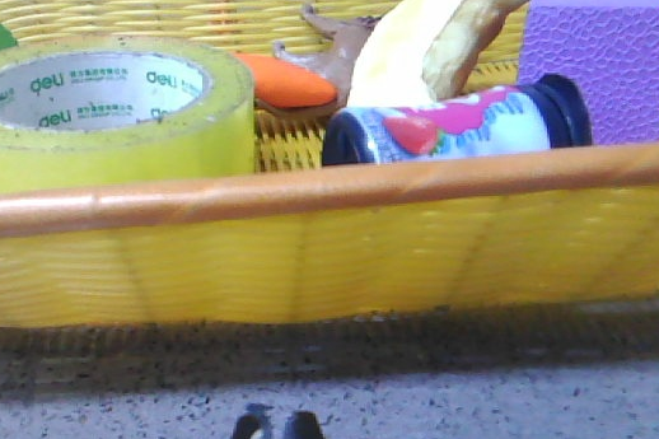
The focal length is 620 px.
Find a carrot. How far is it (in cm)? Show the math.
Pixel: (285, 83)
Endpoints: (274, 107), (291, 62)
Apparent span = sqrt((291 - 274)**2 + (107 - 62)**2) = 48 px
Actual span ~ 2.4 cm
Depth = focal length * actual span / apparent span = 620 * 2.4 / 48 = 31.0 cm
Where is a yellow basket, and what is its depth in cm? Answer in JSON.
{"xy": [238, 264], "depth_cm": 15.3}
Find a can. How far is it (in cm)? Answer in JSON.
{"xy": [456, 116], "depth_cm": 20.1}
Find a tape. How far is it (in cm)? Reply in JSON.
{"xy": [85, 111], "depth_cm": 26.1}
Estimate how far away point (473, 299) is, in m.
0.182
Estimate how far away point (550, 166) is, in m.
0.132
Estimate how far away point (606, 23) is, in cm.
24.4
